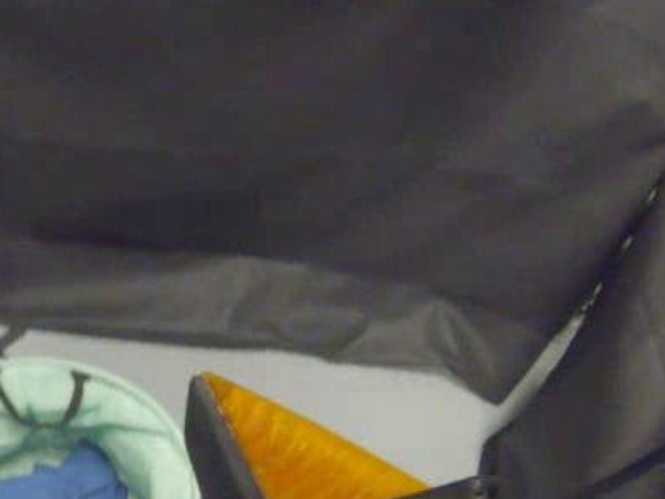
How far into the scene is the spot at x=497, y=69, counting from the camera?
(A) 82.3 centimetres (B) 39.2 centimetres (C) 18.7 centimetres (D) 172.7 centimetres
(A)
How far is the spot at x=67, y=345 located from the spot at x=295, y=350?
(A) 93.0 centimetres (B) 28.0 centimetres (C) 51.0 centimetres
(C)
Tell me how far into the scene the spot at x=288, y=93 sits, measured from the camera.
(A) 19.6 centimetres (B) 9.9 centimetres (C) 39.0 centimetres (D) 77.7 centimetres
(D)
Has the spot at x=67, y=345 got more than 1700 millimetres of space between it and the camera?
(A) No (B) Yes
(A)
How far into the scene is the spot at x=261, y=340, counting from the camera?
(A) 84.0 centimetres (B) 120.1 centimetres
(B)
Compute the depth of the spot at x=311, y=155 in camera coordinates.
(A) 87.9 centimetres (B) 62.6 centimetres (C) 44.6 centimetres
(A)
